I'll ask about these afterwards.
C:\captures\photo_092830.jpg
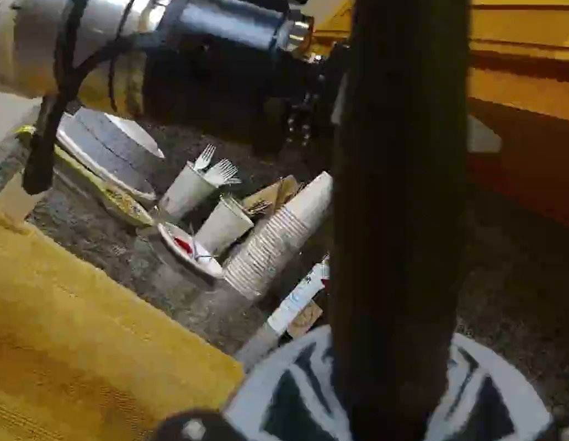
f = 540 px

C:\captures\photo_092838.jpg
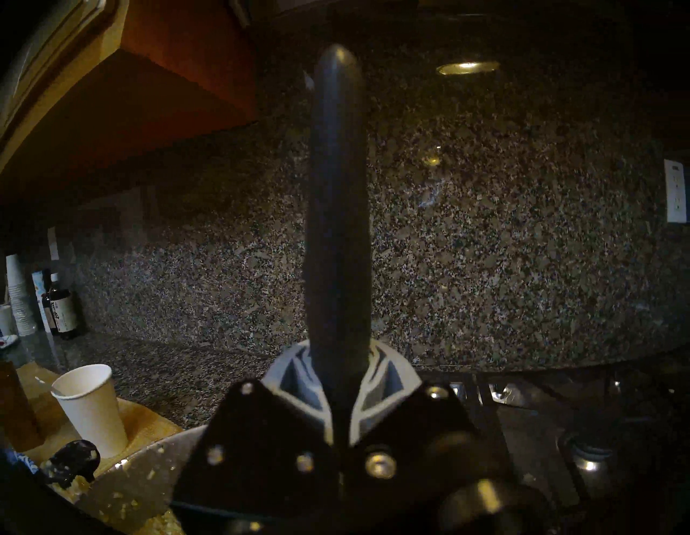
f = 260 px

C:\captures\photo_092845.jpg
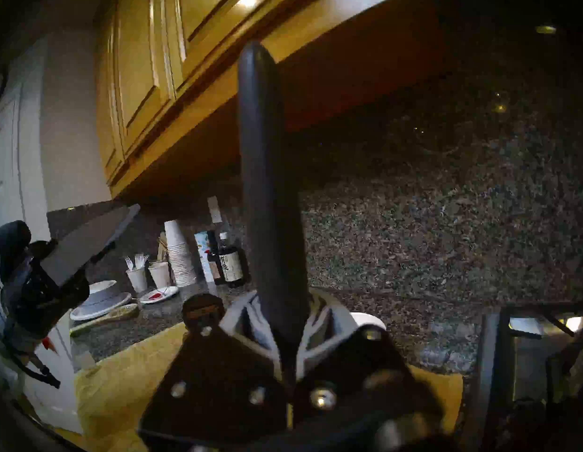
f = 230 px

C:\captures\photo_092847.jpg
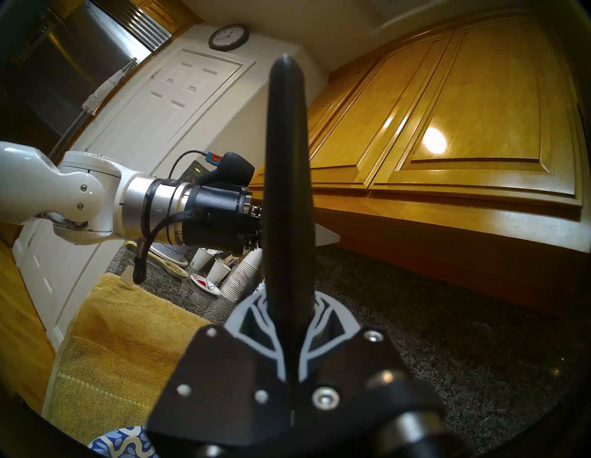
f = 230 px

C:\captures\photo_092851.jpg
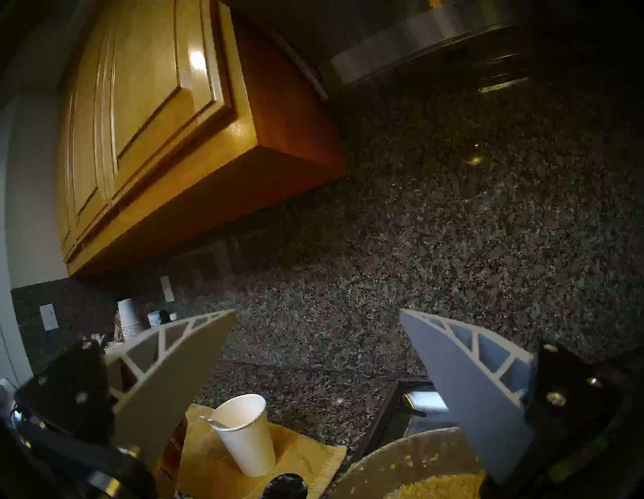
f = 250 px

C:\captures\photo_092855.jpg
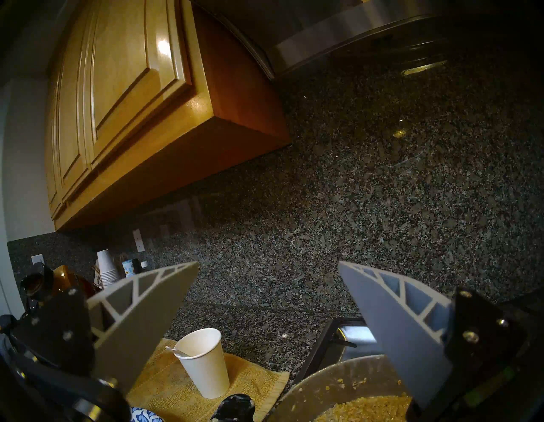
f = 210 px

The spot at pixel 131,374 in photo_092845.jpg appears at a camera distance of 39.5 cm.
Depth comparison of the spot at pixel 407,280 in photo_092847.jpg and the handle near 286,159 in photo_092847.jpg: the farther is the spot at pixel 407,280 in photo_092847.jpg.
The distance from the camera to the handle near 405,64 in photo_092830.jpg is 7.1 cm.
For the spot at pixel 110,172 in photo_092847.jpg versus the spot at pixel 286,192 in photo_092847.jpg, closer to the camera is the spot at pixel 286,192 in photo_092847.jpg.
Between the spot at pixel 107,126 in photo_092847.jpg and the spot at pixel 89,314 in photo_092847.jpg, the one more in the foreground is the spot at pixel 89,314 in photo_092847.jpg.
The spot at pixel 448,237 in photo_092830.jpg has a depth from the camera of 7.8 cm.
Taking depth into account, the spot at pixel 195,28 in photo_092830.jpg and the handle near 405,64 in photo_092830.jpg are 18.7 cm apart.
